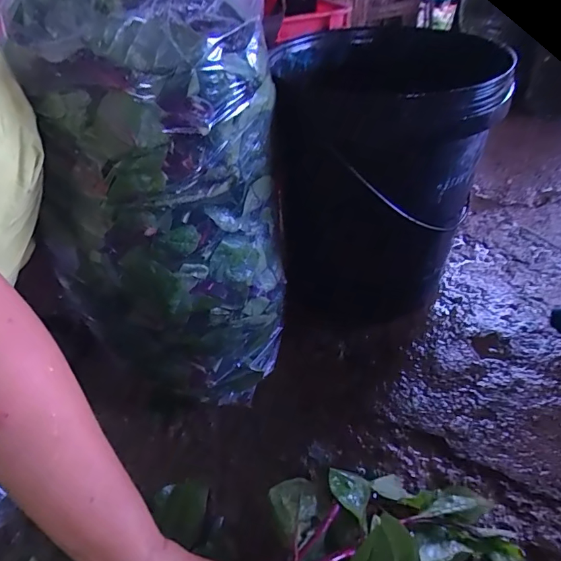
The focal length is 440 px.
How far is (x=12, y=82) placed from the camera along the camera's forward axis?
37.6cm

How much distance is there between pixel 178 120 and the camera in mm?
383

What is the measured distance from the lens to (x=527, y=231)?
2.711ft

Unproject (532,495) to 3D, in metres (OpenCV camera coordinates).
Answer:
(0.279, 0.237, 0.482)

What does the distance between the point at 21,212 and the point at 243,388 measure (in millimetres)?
335

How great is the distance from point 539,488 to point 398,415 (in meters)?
0.17

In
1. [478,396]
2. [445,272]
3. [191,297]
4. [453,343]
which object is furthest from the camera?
[445,272]

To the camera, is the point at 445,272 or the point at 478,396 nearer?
the point at 478,396

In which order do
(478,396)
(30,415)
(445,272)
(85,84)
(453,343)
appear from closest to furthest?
(30,415) → (85,84) → (478,396) → (453,343) → (445,272)

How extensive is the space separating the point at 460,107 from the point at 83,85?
0.35 m

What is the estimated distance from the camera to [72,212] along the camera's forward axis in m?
0.46

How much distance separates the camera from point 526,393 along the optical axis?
57.5cm

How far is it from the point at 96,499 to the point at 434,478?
37.6 cm

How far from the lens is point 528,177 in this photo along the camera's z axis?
3.226 ft

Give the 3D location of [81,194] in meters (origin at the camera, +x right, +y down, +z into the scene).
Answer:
(-0.201, -0.087, 0.441)

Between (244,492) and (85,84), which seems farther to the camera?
(244,492)

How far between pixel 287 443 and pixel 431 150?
38.5cm

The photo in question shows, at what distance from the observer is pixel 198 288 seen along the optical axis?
488 millimetres

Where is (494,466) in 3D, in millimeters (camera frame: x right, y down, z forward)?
(249, 216, 506)

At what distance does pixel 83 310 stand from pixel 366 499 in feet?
1.34

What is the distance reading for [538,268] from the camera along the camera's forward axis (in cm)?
75.1

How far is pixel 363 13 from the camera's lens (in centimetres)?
122.4

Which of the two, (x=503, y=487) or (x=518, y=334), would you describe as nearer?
(x=503, y=487)
